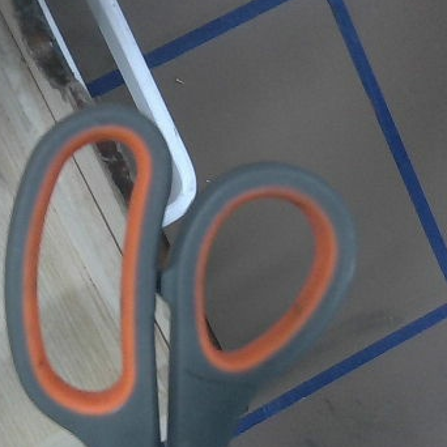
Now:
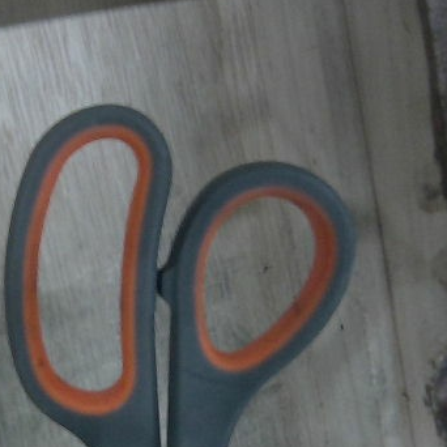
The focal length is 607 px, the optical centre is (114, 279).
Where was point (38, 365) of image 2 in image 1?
moved
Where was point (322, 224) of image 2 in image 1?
moved
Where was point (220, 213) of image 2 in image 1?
moved
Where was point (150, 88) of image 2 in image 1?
out of view
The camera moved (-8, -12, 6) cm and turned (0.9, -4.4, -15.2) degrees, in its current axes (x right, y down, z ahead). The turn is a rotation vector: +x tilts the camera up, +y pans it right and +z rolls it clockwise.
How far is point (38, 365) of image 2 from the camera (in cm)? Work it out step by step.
Same point in image 1: it moved, so can't triangulate
Estimated depth ≈ 14.1 cm
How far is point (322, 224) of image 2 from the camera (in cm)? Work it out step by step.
Same point in image 1: it moved, so can't triangulate
Estimated depth ≈ 14.1 cm
